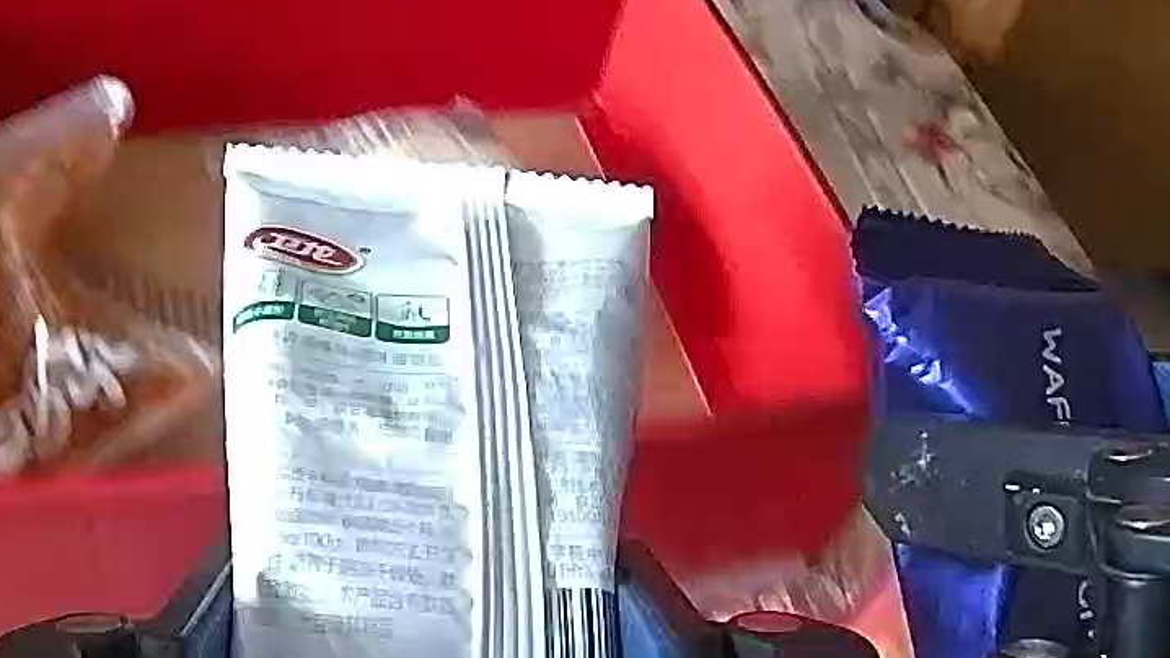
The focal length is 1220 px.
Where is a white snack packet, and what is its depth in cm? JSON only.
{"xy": [431, 398], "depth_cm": 14.2}
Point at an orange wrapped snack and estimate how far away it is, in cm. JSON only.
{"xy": [23, 316], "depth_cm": 26.6}
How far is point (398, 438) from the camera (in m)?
0.14
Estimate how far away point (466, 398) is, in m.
0.14
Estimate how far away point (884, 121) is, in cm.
41.8
